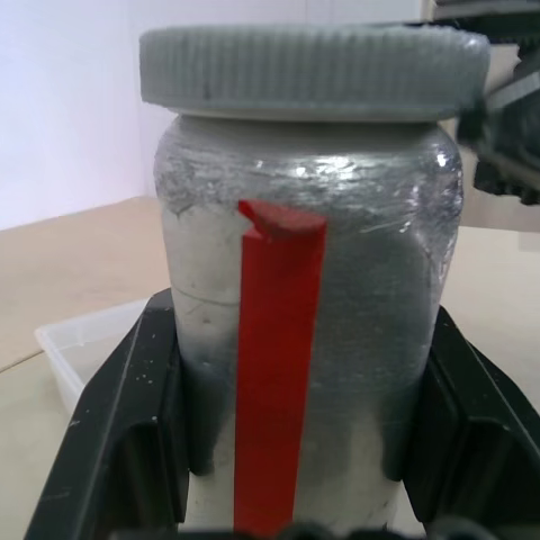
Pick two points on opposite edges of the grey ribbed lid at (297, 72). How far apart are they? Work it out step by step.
Physical size ≈ 4.6 cm
Edges: (140, 71), (485, 74)
Size in pixels = √((485 − 140)² + (74 − 71)²) = 345 px
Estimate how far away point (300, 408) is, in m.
0.062
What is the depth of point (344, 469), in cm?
6.8
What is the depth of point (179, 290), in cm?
6.6
